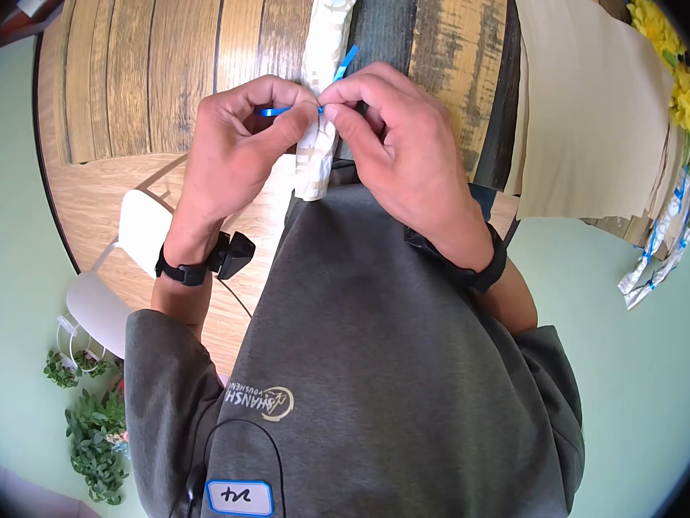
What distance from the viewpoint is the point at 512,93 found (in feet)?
0.540

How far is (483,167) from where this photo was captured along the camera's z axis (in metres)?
0.210

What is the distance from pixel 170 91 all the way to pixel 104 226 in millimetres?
2118

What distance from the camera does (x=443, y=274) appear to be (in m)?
0.241

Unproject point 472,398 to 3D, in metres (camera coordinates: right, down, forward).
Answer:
(0.093, 0.101, 0.158)

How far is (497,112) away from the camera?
17.7 centimetres

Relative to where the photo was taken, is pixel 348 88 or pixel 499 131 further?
pixel 499 131

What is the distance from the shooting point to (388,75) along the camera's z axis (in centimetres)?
14.4

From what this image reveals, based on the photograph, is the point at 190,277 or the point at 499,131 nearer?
the point at 499,131

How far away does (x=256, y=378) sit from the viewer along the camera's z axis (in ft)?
0.554

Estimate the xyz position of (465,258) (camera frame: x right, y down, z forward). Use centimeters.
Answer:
(9.2, 0.0, 18.7)

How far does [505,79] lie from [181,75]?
11.57 inches

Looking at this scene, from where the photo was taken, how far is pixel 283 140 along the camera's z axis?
6.04 inches

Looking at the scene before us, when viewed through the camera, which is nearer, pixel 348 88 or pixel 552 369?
pixel 348 88

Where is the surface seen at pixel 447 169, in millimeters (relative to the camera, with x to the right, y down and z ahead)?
(61, -53, 144)

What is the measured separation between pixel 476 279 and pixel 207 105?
23.8cm

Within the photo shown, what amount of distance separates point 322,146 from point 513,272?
0.734 ft

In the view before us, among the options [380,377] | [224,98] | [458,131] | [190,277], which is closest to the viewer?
[224,98]

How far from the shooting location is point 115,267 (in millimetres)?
1846

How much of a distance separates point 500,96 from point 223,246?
30.4cm

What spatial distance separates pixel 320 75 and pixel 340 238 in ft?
0.572

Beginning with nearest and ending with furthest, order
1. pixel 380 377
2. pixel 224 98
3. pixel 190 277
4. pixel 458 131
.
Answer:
pixel 224 98, pixel 380 377, pixel 458 131, pixel 190 277

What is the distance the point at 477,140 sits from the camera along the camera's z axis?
0.196 meters
